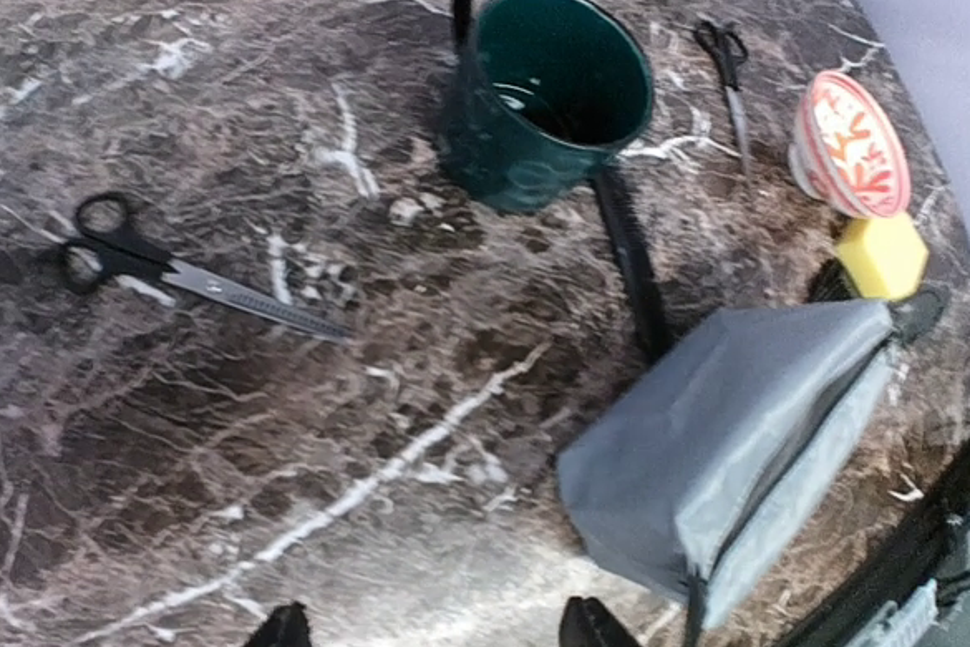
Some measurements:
Does moving the green cup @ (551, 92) rightward, as the camera sees it, eat into the gap between it and the grey pouch?
yes
After a left-right flip of the picture, where would the green cup sit relative to the grey pouch: right or left?
right
If the next step is grabbing the scissors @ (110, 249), which way, right or left in the camera image, should the gripper head?
left
Under the convention that brightness falls off with distance from the lens in a depth image, which object shows up more dimly, the green cup or the grey pouch?
the green cup
Cutting a taut straight cable from the camera to each object, which object, the grey pouch or the green cup, gets the longer cable?
the green cup
